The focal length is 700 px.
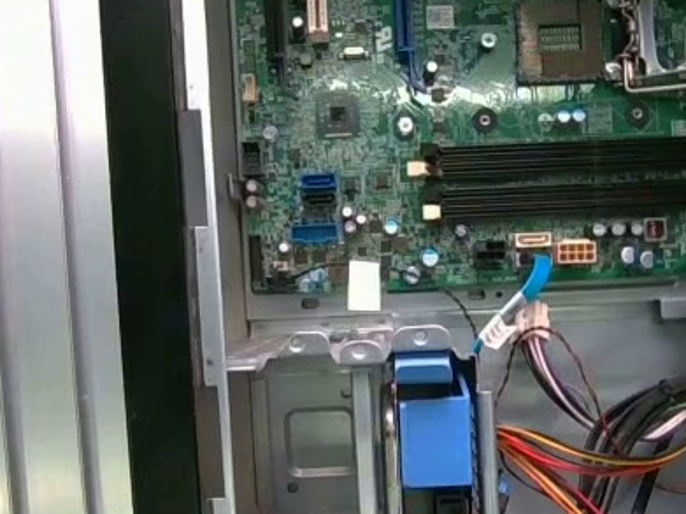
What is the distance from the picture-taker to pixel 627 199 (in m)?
0.33

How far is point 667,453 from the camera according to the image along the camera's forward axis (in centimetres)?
28.0

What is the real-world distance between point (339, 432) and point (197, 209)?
193 millimetres

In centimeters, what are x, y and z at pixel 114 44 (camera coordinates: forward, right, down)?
(19.3, -6.0, -5.6)

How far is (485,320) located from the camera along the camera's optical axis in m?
0.35

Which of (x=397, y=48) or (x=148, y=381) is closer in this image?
(x=148, y=381)

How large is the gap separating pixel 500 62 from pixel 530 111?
0.03 metres

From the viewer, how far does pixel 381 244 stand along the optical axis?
34.1 centimetres

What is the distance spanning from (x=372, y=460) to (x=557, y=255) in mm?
166

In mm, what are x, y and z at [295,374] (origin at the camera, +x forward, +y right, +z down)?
(357, -24, 61)

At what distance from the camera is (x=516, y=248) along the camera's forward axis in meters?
0.33

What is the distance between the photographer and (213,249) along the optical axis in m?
0.20

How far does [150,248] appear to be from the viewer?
19.0cm

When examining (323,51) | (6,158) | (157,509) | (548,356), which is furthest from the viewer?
(6,158)

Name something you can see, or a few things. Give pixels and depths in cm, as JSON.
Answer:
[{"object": "disk", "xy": [434, 435], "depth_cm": 19.9}]

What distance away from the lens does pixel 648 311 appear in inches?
13.51

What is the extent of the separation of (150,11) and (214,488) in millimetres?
131

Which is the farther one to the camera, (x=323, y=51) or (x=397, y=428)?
(x=323, y=51)
